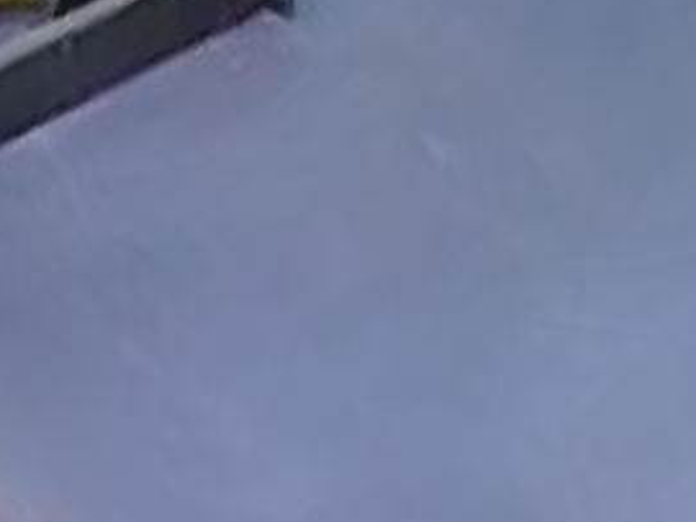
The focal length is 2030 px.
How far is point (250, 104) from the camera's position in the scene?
0.60 meters

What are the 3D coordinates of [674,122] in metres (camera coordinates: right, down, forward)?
(0.090, -0.038, 0.560)

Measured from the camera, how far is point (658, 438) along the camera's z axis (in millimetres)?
480

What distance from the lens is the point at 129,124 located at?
60.1 centimetres

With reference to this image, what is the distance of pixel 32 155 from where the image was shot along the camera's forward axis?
597 mm

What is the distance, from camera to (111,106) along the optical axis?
0.61 meters

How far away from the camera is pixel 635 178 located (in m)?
0.55

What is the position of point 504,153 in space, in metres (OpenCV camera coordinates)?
(0.043, -0.030, 0.561)

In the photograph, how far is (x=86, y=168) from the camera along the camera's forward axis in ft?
1.93

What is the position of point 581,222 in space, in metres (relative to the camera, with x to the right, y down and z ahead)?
(0.062, -0.010, 0.536)

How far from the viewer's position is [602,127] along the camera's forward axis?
0.56 m

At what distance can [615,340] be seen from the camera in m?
0.50
